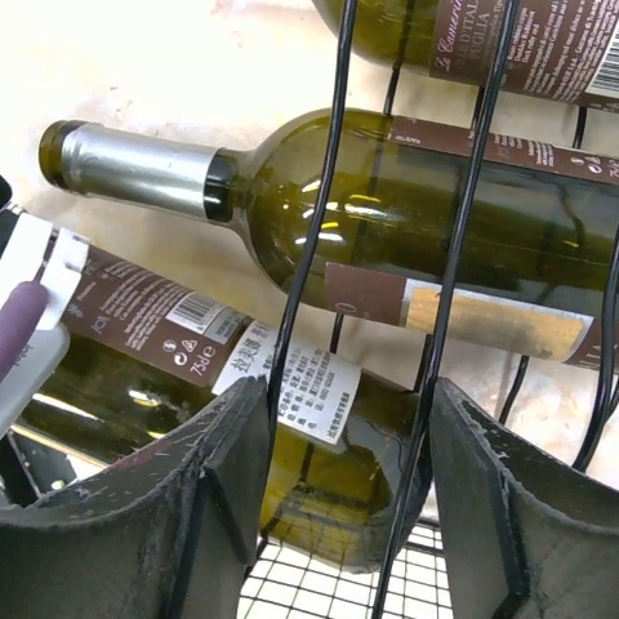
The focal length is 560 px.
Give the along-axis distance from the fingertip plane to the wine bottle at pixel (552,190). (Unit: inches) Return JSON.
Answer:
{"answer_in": 2.4}
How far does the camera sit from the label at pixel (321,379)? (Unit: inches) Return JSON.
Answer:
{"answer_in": 7.1}
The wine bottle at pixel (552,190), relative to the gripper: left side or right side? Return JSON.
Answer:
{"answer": "right"}
